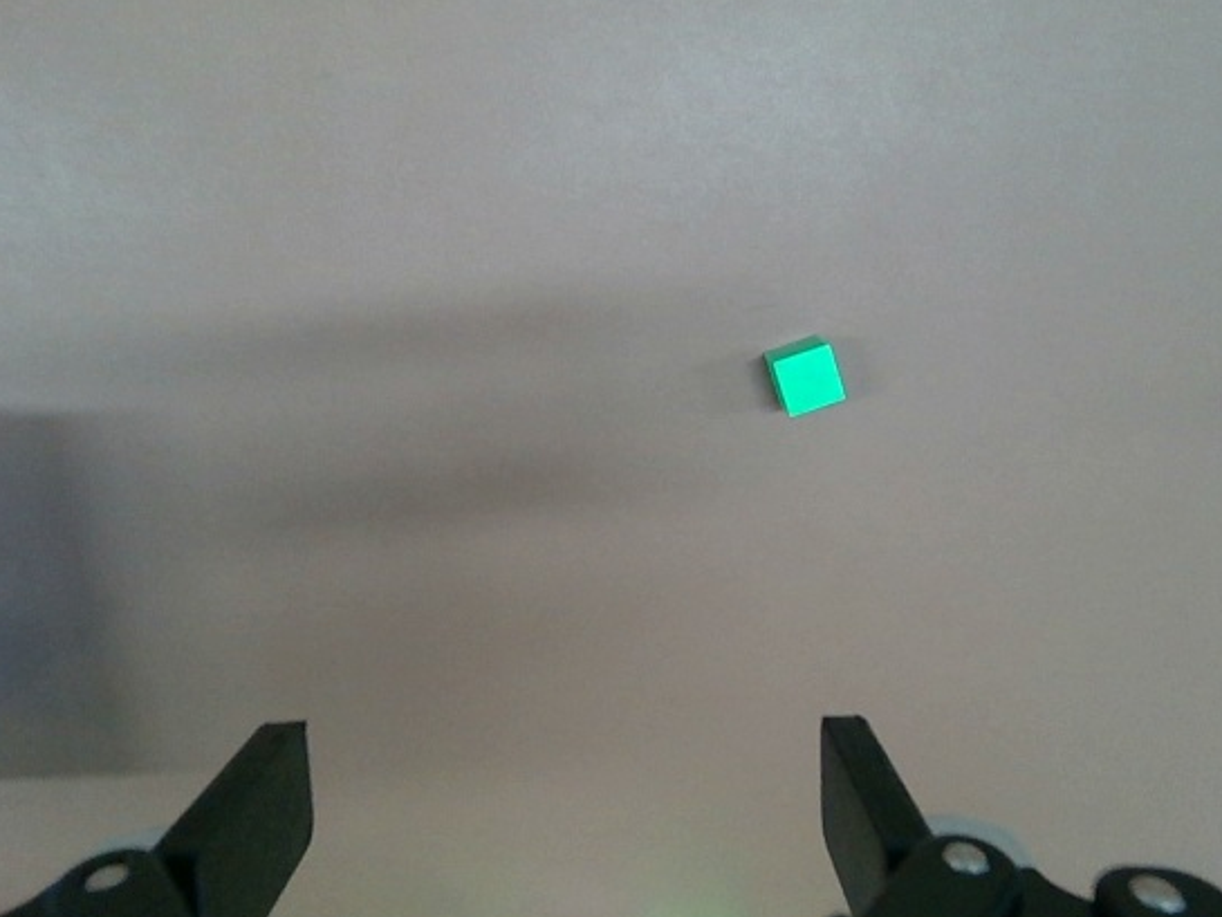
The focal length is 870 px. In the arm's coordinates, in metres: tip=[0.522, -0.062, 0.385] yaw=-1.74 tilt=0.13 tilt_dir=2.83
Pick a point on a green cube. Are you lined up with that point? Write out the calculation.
Green cube: at (806, 366)
Spot straight below the gripper: (611, 361)
Error right in the picture ≈ 0.115 m
Error up in the picture ≈ 0.001 m
Picture right, in the arm's axes = (cos(yaw), sin(yaw)) = (cos(-1.74), sin(-1.74)) = (-0.168, -0.986)
Picture up, in the arm's axes = (-sin(yaw), cos(yaw)) = (0.986, -0.168)
Move = error right * picture right + error up * picture up = 0.115 * (-0.168, -0.986) + 0.001 * (0.986, -0.168) = (-0.018, -0.114) m
New position = tip + move = (0.522, -0.062) + (-0.018, -0.114) = (0.504, -0.176) m
Length of the move = sqrt((-0.018)^2 + (-0.114)^2) = 0.115 m
Lined up (within 0.02 m)? 0.115 >= 0.02, so no
